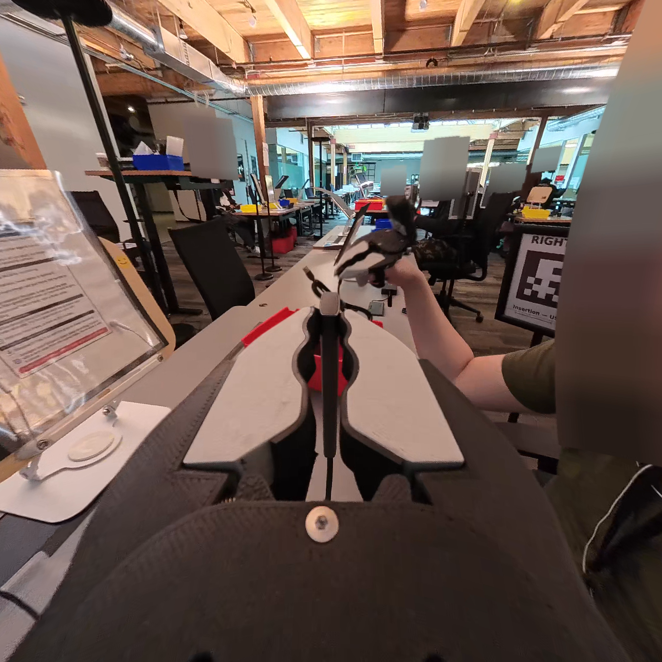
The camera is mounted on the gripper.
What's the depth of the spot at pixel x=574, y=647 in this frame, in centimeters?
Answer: 3.8 centimeters
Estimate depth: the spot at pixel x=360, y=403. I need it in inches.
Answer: 3.1 inches
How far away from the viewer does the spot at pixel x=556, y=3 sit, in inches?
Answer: 147.5 inches
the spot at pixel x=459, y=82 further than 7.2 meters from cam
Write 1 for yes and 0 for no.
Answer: 0
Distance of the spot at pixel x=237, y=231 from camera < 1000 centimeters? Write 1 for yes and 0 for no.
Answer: 1
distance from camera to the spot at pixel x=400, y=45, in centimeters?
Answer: 458.4 centimeters
